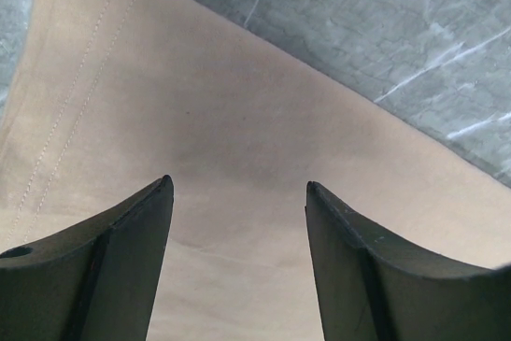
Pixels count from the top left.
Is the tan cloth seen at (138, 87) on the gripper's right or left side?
Left
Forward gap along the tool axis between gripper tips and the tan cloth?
~3.4 centimetres
